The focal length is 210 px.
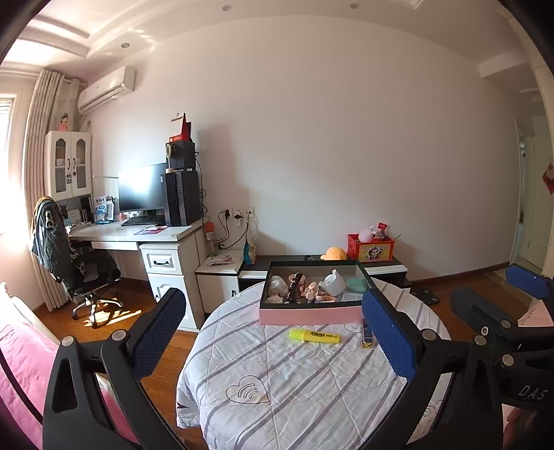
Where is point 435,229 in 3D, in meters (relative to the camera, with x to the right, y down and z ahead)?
(1.535, 0.019, 1.566)

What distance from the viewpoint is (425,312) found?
0.399m

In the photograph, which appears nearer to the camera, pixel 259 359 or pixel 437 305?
pixel 259 359

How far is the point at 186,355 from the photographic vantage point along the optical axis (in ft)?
3.647

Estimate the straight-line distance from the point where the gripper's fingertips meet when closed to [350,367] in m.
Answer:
0.308

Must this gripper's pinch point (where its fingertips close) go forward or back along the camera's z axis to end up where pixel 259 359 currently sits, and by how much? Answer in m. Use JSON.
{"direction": "forward", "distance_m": 0.210}

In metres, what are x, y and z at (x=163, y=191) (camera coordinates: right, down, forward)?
(-0.730, -0.246, 1.298)

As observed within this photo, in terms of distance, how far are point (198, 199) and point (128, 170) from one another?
873 mm

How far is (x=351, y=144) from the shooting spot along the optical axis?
4.877ft

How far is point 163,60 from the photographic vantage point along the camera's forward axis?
1.385 m

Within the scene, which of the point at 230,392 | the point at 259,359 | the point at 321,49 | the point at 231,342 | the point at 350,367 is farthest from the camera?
the point at 321,49

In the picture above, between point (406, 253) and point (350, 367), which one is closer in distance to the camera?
point (350, 367)

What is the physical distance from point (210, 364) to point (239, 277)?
3.455ft

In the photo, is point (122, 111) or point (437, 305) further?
point (122, 111)

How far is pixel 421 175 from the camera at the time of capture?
4.858ft

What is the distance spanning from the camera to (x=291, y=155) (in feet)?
5.046

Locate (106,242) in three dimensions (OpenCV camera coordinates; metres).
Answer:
(-1.188, 0.109, 1.194)

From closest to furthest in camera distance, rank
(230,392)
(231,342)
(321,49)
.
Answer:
(230,392)
(231,342)
(321,49)

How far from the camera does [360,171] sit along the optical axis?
1525 millimetres

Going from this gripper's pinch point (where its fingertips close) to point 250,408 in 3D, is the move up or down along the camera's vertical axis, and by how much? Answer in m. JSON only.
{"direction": "down", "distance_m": 0.237}

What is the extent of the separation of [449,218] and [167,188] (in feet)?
7.959

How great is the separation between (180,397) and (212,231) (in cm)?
134.4

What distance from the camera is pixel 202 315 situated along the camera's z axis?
1.417m

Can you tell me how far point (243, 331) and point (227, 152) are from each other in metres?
1.425

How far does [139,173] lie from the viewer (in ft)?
4.861

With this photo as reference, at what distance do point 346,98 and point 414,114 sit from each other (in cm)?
66.1

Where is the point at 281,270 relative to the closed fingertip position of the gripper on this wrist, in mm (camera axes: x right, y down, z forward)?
(30, 101, 533)
